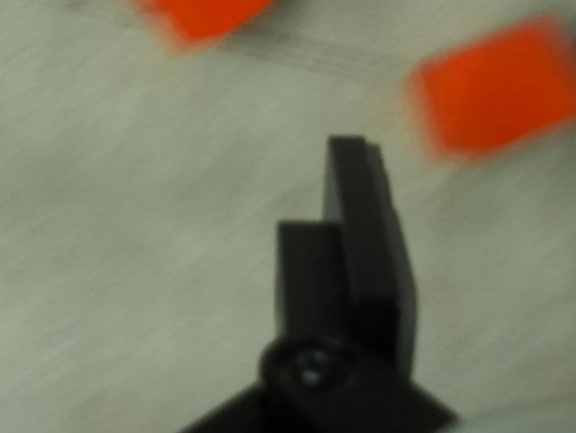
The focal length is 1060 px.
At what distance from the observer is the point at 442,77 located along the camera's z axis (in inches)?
12.53

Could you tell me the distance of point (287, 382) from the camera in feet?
0.35

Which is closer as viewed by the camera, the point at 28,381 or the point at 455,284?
the point at 28,381

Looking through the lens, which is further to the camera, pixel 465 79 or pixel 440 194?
pixel 440 194

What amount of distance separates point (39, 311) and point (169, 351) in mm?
46

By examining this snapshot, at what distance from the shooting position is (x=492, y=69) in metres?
0.31

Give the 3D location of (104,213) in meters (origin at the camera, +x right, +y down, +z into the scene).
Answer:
(-0.058, -0.001, 0.334)

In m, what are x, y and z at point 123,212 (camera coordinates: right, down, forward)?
(-0.053, -0.002, 0.336)

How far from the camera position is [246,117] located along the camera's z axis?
333 mm

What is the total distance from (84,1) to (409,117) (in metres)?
0.11

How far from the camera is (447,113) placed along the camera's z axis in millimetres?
318

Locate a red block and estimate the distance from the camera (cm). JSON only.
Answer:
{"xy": [505, 88], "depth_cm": 31.4}

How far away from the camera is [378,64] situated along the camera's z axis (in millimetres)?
338

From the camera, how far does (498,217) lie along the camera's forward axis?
0.37 meters

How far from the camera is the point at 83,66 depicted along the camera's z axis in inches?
12.36

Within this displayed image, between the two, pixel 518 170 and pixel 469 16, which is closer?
pixel 469 16

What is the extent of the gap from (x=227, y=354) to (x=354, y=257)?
0.25 m

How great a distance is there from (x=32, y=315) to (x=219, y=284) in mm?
62
